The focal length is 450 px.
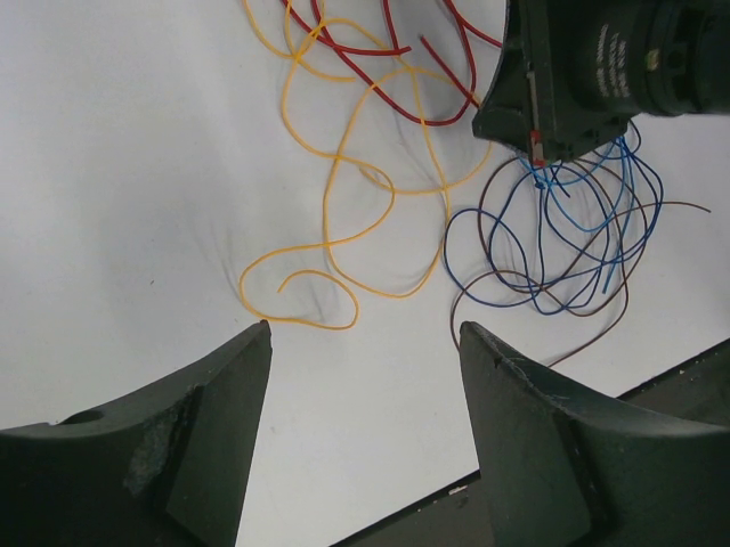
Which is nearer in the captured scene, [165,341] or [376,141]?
[165,341]

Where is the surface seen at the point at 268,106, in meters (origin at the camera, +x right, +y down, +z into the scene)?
(-0.065, -0.111, 0.289)

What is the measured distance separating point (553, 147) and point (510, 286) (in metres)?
0.141

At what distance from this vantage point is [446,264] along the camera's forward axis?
327 mm

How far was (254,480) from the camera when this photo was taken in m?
0.296

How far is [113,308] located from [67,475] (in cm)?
24.7

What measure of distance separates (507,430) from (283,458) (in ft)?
0.778

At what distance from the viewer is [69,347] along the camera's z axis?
26.1 centimetres

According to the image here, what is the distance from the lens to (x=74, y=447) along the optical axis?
1.99 inches

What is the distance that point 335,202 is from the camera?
30.4 cm

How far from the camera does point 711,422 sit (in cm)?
41.6

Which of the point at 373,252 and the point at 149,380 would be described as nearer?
the point at 149,380

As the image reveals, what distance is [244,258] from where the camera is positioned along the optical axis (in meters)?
0.288

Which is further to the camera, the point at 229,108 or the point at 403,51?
the point at 403,51

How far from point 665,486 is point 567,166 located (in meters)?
0.348

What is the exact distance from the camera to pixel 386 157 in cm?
31.3

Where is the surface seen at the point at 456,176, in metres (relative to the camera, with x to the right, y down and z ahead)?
(0.065, -0.075, 0.330)
